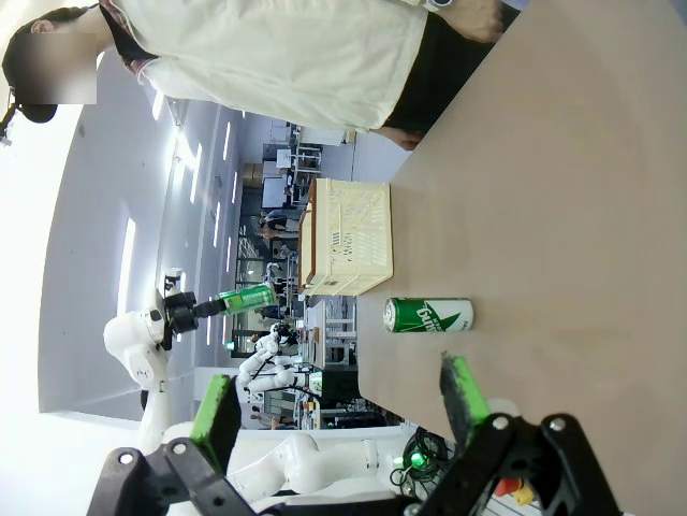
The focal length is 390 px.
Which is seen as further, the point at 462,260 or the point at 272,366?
the point at 272,366

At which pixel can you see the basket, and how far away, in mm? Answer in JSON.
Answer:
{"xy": [354, 258], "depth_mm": 945}

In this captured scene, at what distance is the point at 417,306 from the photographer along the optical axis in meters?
0.560

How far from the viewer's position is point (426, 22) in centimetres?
57.3

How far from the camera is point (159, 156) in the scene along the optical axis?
11.358ft

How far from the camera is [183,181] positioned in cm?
411.1

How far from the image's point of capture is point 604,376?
30.8 cm

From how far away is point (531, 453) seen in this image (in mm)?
92

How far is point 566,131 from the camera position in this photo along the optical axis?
372 mm

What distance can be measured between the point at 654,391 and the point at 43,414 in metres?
2.342

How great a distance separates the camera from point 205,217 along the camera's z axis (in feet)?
15.157

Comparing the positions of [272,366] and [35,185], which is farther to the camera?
[272,366]

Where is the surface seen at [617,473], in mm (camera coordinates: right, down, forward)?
(263, 201, 262)

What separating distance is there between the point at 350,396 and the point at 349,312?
1.168 m

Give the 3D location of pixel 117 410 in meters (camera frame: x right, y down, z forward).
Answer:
(-1.844, 1.184, 2.602)

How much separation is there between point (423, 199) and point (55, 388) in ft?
7.686

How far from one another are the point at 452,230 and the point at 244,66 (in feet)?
1.532

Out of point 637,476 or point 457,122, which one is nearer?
point 637,476
